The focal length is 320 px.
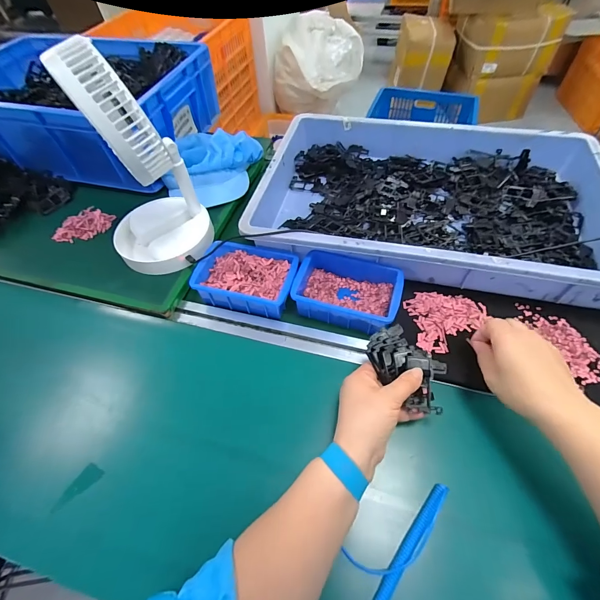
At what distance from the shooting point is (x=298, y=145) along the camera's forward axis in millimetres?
658

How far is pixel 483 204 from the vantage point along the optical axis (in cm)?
56.9

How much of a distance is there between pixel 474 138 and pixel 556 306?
35.6 centimetres

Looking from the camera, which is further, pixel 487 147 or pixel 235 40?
pixel 235 40

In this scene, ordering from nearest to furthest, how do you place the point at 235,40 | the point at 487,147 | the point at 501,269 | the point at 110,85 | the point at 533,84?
the point at 110,85
the point at 501,269
the point at 487,147
the point at 235,40
the point at 533,84

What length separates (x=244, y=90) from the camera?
1201 millimetres

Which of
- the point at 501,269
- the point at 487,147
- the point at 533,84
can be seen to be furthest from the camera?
the point at 533,84

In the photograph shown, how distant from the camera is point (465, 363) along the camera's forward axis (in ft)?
1.365

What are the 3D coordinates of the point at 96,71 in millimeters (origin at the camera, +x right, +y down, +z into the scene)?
(-203, -228, 320)

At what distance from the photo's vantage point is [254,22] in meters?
1.147

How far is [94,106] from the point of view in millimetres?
319

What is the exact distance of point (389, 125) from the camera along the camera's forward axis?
635 millimetres

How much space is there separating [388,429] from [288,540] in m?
0.133

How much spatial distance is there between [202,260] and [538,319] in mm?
491

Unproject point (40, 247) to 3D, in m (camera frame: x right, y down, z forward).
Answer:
(-0.447, -0.090, 0.553)

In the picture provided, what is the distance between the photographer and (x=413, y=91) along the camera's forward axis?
1519mm

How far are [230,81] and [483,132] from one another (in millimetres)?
898

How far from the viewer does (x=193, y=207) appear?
544mm

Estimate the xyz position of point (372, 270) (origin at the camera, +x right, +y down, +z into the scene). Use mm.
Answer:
(110, -45, 487)

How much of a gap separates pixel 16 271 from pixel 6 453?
28.4 cm

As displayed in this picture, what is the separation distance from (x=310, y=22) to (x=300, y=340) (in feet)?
4.192

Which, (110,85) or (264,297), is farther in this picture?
(264,297)

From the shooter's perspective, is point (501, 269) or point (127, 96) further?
point (501, 269)
